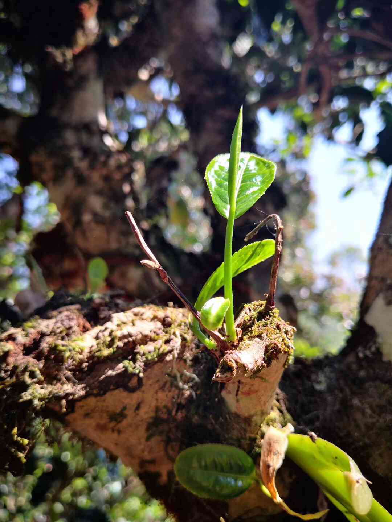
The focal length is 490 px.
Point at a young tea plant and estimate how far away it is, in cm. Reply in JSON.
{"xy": [230, 203], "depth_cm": 18.8}
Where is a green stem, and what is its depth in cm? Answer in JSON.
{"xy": [230, 222], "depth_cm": 19.0}
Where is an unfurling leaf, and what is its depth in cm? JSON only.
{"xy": [237, 268], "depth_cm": 21.4}
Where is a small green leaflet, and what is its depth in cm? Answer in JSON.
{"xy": [215, 470], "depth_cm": 20.8}
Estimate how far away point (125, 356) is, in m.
0.214
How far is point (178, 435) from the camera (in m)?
0.225
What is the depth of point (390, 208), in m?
0.278
